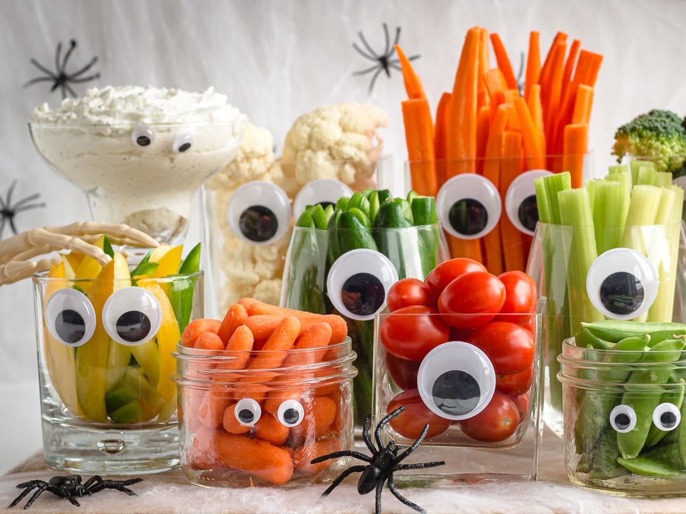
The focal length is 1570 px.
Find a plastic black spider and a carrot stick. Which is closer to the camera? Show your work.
Plastic black spider: at (379, 465), depth ≈ 61.6 cm
Carrot stick: at (503, 61), depth ≈ 82.8 cm
Comparison: 61.6 < 82.8
Closer to the camera: plastic black spider
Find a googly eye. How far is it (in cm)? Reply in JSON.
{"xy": [456, 380], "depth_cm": 60.9}
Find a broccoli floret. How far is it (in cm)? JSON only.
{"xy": [654, 139], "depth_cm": 77.6}
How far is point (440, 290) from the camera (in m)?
0.628
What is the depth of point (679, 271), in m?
0.697
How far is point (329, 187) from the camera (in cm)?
79.1
